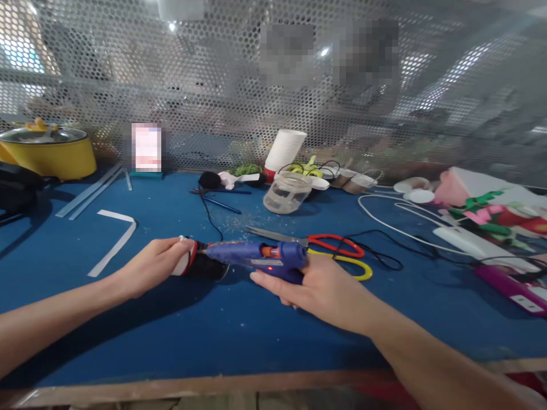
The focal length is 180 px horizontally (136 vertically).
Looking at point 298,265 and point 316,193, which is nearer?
point 298,265

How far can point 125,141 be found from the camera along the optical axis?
41.3cm

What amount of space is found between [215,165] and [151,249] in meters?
0.48

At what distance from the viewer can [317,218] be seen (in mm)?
509

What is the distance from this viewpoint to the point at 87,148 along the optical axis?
0.32 metres

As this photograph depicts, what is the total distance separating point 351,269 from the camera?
37.8 centimetres

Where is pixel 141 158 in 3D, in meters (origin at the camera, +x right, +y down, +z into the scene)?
(-0.352, -0.173, 0.423)

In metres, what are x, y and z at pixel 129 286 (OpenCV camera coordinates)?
(-0.135, 0.106, 0.143)

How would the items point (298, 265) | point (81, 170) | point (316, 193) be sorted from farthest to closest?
point (316, 193)
point (81, 170)
point (298, 265)

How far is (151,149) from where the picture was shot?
0.42 meters

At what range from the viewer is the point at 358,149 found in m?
0.94

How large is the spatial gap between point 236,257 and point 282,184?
0.28 meters

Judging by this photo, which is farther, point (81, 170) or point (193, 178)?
point (193, 178)

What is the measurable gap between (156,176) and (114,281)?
0.41 m

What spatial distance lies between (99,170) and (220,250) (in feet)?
1.67

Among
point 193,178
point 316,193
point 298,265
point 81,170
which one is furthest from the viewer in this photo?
point 316,193

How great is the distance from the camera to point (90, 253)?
212 millimetres

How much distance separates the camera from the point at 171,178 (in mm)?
476

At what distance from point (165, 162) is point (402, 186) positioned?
0.83 m

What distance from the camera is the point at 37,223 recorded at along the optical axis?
0.706 feet

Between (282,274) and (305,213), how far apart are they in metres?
0.34

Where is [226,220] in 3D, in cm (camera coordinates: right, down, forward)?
(-10.0, 4.3, 39.2)

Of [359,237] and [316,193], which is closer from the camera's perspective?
[359,237]
